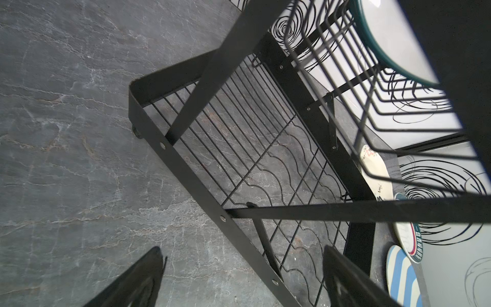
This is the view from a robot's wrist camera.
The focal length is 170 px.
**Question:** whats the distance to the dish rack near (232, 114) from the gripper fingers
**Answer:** 9.5 inches.

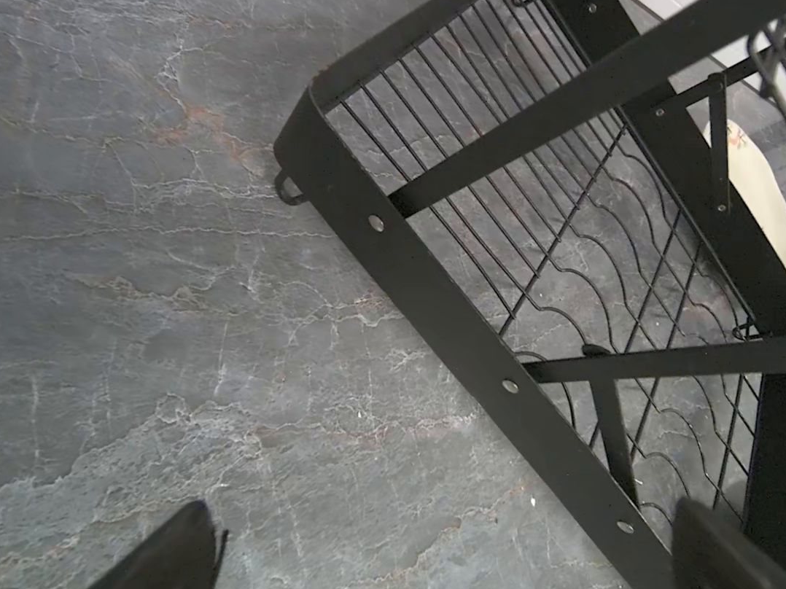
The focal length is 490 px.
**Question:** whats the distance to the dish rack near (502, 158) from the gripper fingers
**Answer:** 3.8 inches.

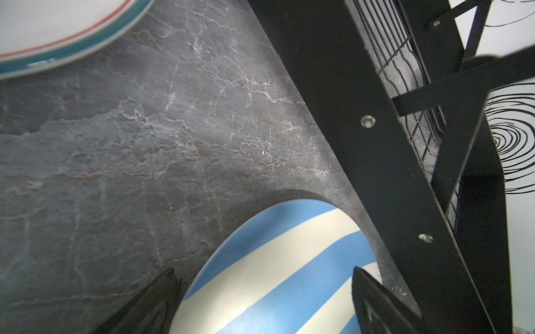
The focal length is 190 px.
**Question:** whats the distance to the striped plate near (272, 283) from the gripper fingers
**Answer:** 1.6 inches.

